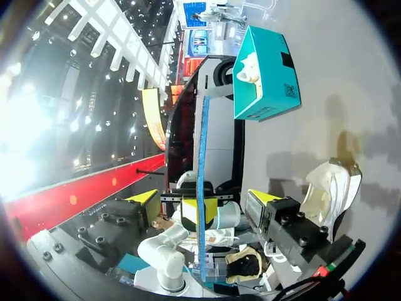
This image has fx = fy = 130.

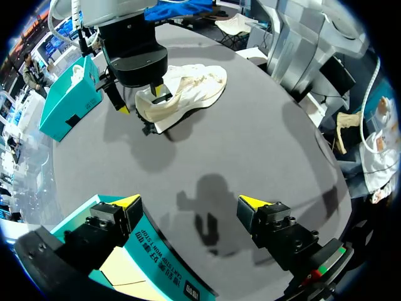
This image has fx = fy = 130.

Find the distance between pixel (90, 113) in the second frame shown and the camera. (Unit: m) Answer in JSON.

{"answer_m": 0.39}

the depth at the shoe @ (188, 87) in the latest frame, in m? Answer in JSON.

{"answer_m": 0.28}

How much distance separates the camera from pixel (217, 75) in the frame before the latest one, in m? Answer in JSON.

{"answer_m": 2.60}

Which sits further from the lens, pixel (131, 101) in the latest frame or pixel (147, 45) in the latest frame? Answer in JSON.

{"answer": "pixel (131, 101) in the latest frame"}

